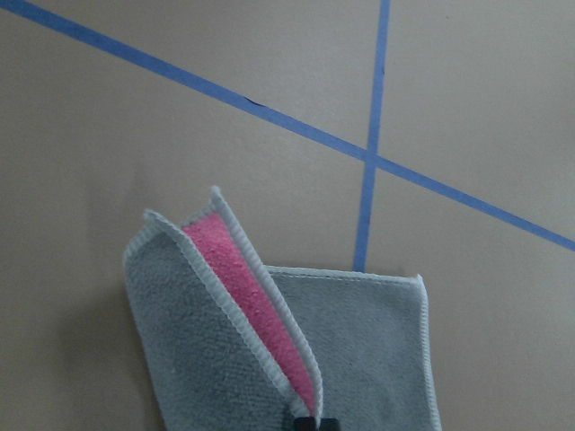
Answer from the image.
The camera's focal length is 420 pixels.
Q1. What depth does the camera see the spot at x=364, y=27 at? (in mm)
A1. Roughly 339 millimetres from the viewpoint.

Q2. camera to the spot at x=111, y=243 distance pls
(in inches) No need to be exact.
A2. 8 inches.

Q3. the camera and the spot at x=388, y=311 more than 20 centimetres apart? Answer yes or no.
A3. yes

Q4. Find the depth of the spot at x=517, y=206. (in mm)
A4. Estimated at 374 millimetres.

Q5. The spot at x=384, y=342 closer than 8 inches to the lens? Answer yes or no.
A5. no

